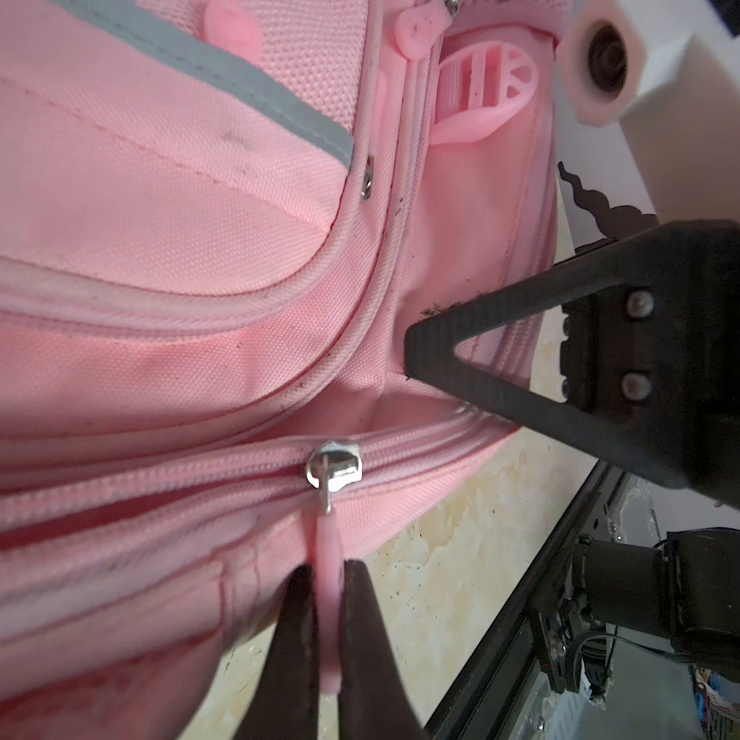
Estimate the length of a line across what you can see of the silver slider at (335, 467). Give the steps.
Actual span: about 1.4 cm
Endpoints: (316, 488), (358, 444)
Span in the image = sqrt((358 - 316)^2 + (488 - 444)^2) = 61 px
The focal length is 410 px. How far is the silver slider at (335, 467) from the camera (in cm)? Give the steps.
Depth = focal length * actual span / span in the image = 410 * 1.4 / 61 = 9.4 cm
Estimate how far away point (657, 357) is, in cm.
11.1
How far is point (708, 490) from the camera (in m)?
0.107
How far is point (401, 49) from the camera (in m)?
0.137
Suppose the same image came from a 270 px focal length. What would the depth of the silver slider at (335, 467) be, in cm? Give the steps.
Depth = focal length * actual span / span in the image = 270 * 1.4 / 61 = 6.2 cm
